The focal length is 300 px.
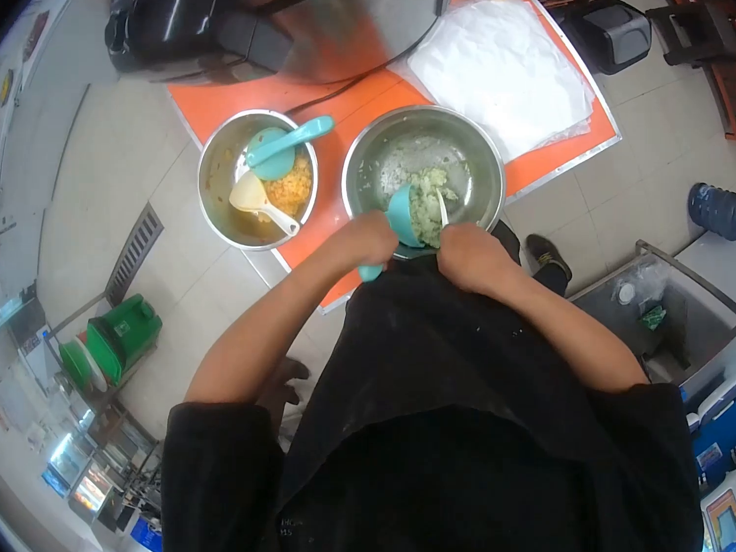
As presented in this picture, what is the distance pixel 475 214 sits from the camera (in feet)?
1.476

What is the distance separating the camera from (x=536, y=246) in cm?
118.4

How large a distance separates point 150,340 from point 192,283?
0.792 meters

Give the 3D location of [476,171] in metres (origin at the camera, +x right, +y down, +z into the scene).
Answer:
(0.167, -0.167, 0.433)

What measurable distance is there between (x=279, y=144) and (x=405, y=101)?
0.210 metres

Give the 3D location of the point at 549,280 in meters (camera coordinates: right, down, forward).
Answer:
(0.777, 0.012, 1.131)

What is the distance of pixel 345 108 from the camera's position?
0.450 m

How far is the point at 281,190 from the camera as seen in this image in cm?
50.6

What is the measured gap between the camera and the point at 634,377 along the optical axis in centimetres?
21.3

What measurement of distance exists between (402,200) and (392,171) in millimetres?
93

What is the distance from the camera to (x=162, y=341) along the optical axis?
73.47 inches

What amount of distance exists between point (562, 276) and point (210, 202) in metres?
1.329

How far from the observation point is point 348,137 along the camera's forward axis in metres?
0.466

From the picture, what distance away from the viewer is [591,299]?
1194mm

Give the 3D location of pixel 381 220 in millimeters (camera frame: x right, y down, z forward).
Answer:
(16, -67, 358)

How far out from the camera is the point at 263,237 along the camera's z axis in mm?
526
